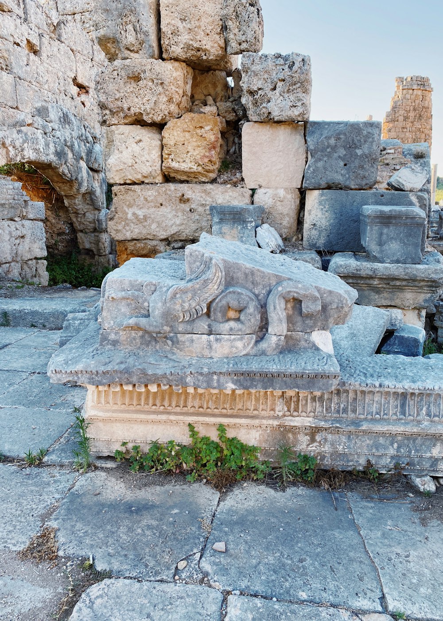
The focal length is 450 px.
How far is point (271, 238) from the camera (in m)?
4.240
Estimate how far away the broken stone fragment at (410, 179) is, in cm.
439.1
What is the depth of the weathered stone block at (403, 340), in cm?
319.5
